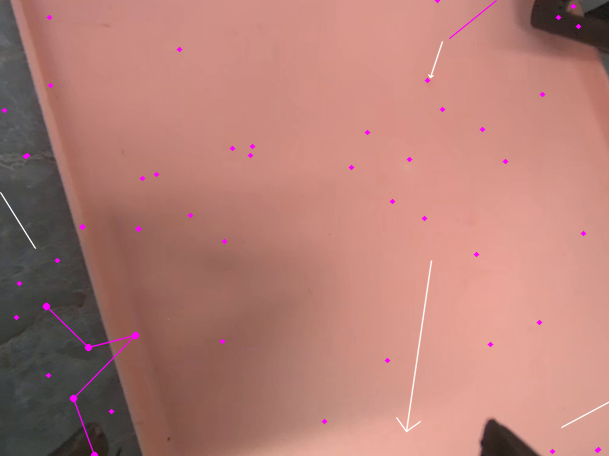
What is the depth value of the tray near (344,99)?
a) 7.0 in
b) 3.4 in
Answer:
a
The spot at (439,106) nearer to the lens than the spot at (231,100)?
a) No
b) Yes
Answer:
a
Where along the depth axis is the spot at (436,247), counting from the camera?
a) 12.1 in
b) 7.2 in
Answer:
b
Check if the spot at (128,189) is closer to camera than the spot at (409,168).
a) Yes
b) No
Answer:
a
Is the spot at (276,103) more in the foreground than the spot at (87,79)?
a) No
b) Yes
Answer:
a
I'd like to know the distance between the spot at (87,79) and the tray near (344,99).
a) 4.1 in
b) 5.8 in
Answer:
a
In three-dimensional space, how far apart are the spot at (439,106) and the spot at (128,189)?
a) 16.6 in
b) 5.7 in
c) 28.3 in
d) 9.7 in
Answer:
b
